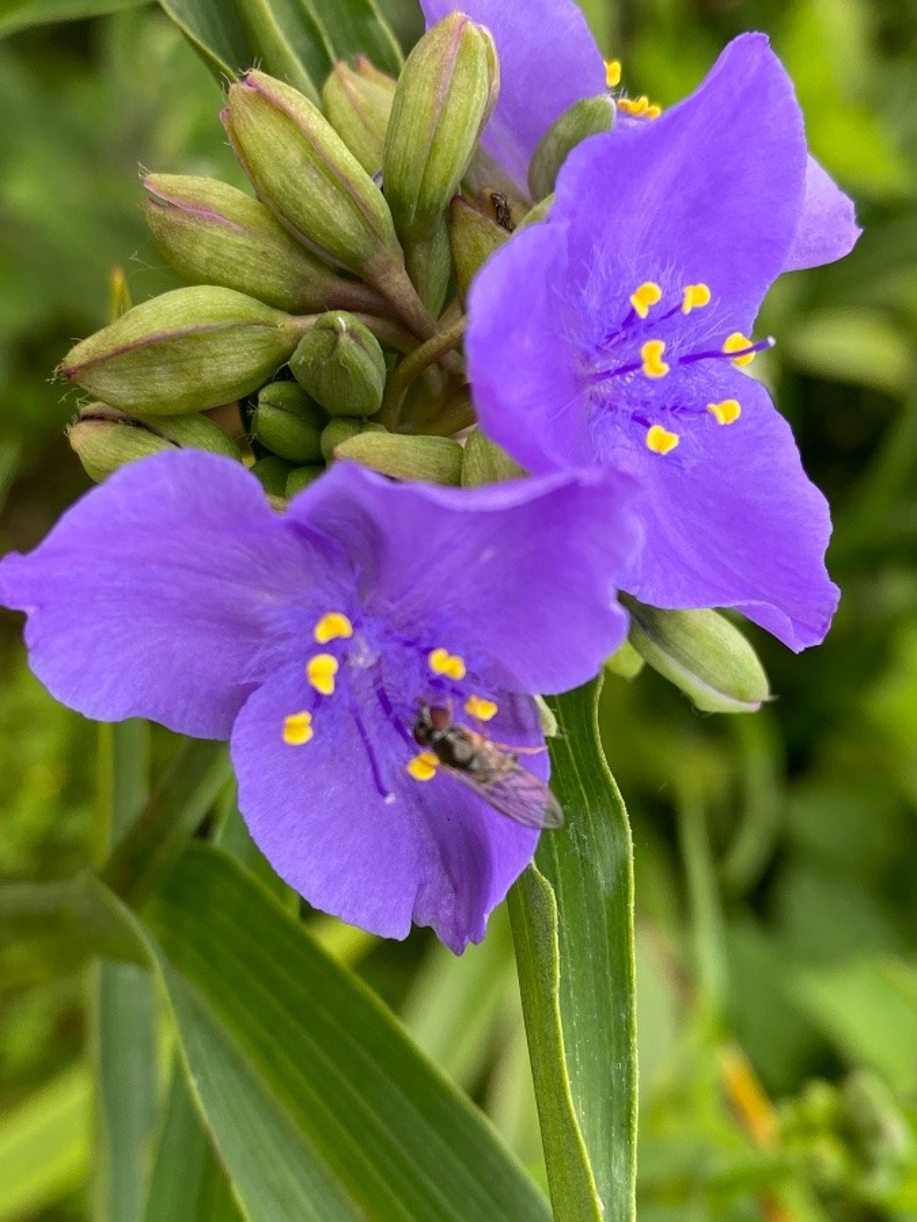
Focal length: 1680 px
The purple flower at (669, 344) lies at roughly 0.087 m from the camera.
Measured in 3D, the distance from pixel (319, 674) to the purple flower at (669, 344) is 0.026 m.
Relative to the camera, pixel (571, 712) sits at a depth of 0.086 m.
